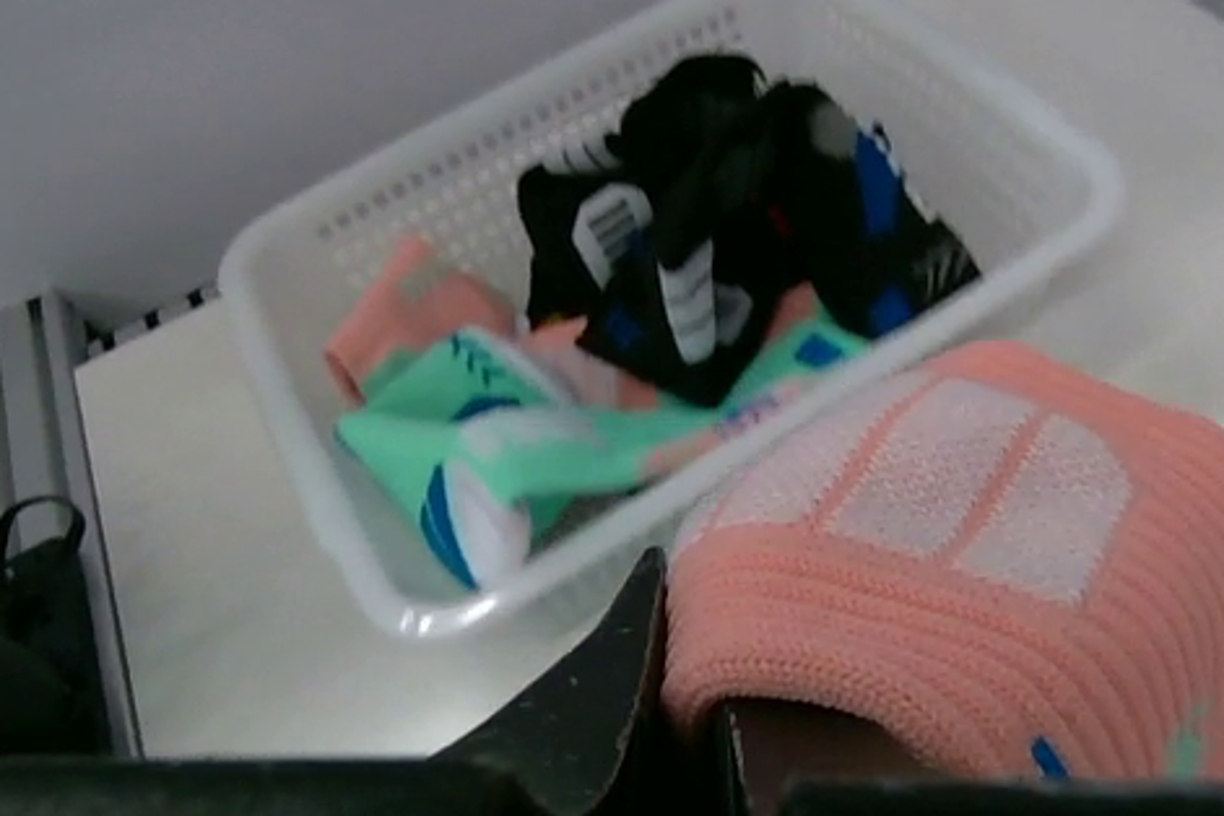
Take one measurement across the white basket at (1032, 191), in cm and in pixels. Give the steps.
Real size ≈ 35.0 cm
Edge pixels: (303, 499), (969, 55)
Size in the image = √((969 - 303)² + (499 - 55)²) = 800 px
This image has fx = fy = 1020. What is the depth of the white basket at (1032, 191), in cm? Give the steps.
Depth = focal length × real size / size in the image = 1020 × 35.0 / 800 = 44.6 cm
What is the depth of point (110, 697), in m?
0.470
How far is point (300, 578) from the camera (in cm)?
49.7
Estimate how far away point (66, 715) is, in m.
0.452
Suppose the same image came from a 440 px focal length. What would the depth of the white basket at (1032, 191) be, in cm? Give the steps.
Depth = focal length × real size / size in the image = 440 × 35.0 / 800 = 19.2 cm
